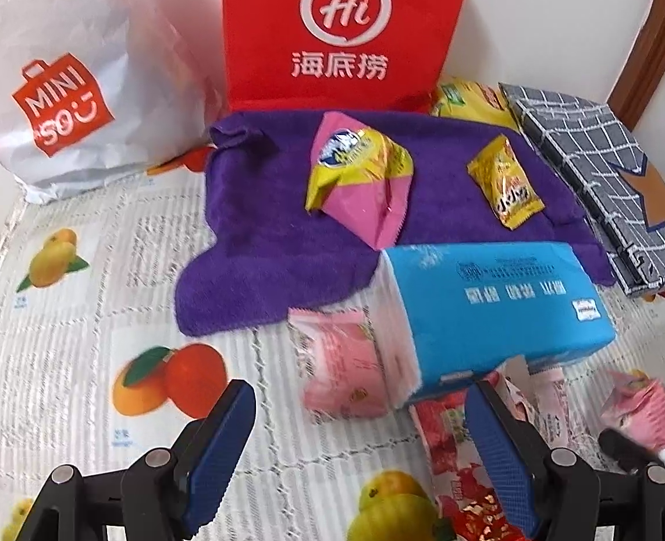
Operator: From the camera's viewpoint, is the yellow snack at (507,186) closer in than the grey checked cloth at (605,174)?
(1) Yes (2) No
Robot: (1) Yes
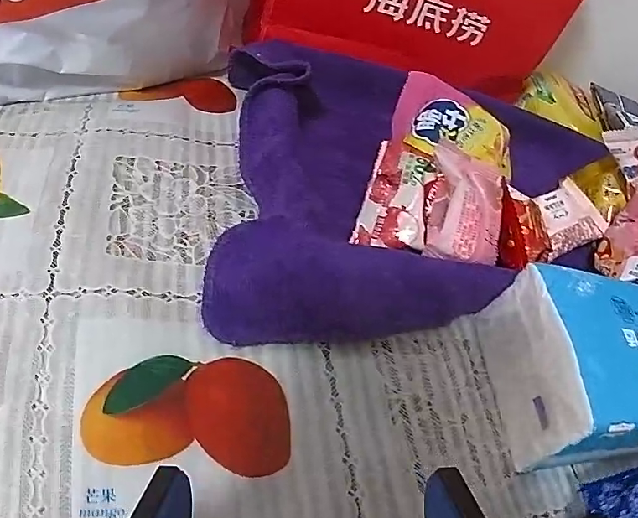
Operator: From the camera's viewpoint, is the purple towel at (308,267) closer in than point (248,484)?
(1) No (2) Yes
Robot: (1) No
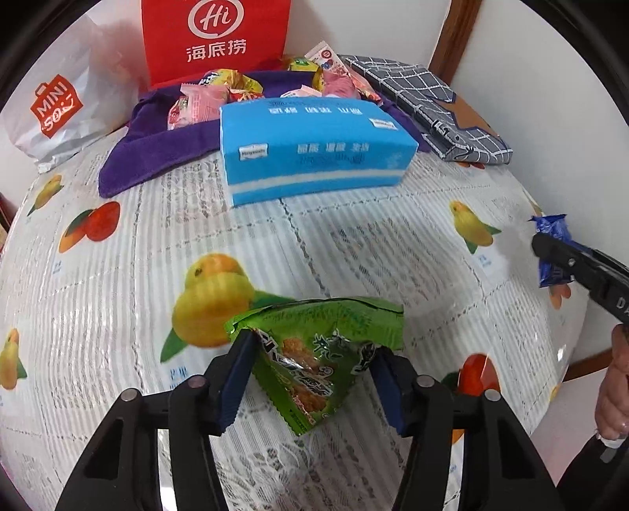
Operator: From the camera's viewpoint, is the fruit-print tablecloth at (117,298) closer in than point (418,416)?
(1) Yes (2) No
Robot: (2) No
